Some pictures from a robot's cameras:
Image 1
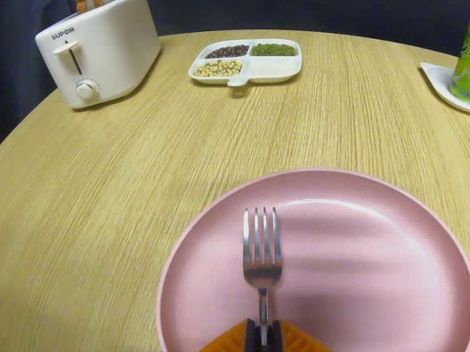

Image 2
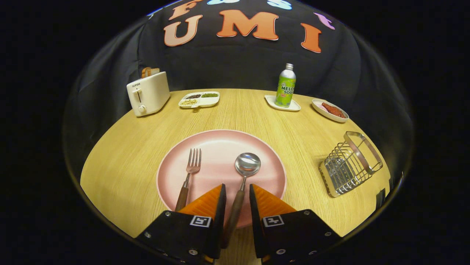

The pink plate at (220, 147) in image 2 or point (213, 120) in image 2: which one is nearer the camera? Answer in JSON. {"answer": "pink plate at (220, 147) in image 2"}
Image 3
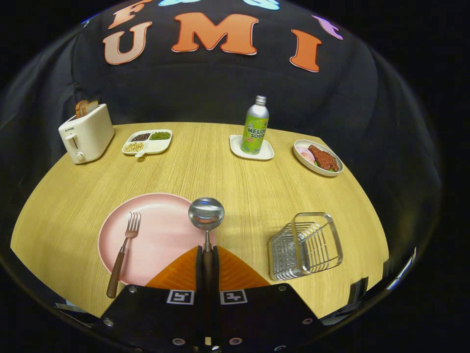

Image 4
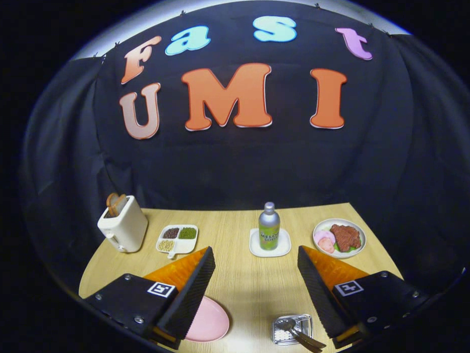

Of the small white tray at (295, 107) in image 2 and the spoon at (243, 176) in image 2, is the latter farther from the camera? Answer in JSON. {"answer": false}
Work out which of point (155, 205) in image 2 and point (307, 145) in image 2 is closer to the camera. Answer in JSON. {"answer": "point (155, 205) in image 2"}
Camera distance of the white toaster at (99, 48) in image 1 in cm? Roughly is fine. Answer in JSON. {"answer_cm": 31}
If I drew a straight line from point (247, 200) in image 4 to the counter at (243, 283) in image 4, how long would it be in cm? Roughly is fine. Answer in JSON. {"answer_cm": 47}
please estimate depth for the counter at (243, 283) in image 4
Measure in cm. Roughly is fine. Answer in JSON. {"answer_cm": 36}
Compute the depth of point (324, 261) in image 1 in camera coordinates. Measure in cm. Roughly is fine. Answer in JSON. {"answer_cm": 18}
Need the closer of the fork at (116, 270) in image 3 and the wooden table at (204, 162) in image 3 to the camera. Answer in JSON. {"answer": "fork"}
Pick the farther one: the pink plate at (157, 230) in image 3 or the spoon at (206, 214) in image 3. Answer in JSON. {"answer": "pink plate"}
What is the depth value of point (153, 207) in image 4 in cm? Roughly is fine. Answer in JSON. {"answer_cm": 91}
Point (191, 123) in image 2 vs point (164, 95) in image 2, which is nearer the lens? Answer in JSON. {"answer": "point (191, 123) in image 2"}
